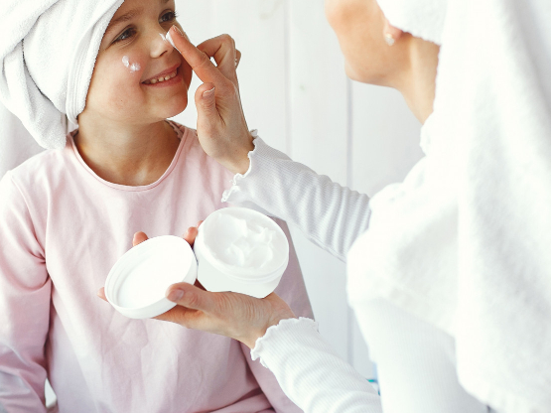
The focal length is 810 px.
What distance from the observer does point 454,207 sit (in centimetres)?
66

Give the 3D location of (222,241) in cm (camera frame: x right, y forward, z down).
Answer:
(-6, 98, 4)

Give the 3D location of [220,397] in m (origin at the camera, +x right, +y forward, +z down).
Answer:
(-0.09, 1.29, 0.31)

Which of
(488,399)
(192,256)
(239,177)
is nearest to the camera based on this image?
(488,399)

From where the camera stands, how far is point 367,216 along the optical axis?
4.01 feet

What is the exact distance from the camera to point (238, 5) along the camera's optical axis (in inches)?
73.0

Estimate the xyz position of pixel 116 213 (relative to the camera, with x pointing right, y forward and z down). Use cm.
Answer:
(-25, 128, 1)

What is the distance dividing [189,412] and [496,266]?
763mm

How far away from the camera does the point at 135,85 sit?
3.97 ft

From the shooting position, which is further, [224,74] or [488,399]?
[224,74]

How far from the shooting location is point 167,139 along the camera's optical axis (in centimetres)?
136

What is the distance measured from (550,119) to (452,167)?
0.29 ft

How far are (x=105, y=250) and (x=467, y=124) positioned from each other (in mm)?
777

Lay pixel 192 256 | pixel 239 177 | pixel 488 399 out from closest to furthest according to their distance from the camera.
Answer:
pixel 488 399
pixel 192 256
pixel 239 177

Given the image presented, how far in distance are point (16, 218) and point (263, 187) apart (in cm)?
40

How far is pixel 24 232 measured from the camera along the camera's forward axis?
1.26 meters

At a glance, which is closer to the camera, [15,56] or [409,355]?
[409,355]

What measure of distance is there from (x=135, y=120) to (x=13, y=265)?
305mm

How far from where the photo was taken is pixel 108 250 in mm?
1280

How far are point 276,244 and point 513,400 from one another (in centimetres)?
42

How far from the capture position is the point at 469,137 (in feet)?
2.09

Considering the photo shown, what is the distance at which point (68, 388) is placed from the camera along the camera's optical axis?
51.5 inches

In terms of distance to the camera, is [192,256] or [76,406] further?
[76,406]
